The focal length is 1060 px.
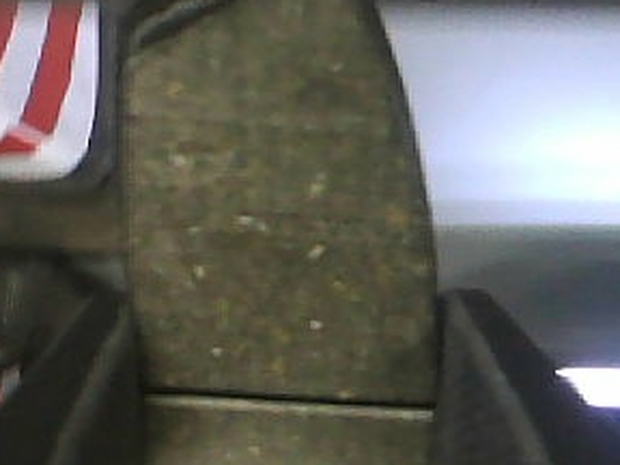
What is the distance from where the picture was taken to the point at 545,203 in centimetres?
105.3

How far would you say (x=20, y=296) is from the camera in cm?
106.0

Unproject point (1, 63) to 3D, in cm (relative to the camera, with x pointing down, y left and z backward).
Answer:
(-12.5, 22.9, -77.9)

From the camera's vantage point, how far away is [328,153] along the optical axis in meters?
0.112

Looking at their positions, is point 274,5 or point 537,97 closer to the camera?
point 274,5

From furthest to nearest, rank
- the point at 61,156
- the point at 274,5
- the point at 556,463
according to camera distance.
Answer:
1. the point at 61,156
2. the point at 274,5
3. the point at 556,463

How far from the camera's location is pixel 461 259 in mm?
1054

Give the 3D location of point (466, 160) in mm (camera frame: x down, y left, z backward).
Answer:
(-72, -156, -1061)

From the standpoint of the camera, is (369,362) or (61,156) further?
(61,156)

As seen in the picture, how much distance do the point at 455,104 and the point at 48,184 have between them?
0.415 meters

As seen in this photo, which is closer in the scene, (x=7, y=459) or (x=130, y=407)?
(x=7, y=459)

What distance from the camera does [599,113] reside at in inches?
41.32

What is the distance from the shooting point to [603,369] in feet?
2.762

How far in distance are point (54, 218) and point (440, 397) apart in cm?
98.5

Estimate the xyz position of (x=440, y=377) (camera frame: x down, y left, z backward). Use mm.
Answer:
(16, -15, -123)

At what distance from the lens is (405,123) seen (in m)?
0.115

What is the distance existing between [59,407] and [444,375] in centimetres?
4.4

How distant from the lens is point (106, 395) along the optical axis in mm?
106

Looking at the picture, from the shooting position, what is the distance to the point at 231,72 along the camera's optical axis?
4.33 inches

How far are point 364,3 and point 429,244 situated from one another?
1.08 inches

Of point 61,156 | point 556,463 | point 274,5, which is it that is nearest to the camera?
point 556,463

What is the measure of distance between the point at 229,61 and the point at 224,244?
2.0 cm
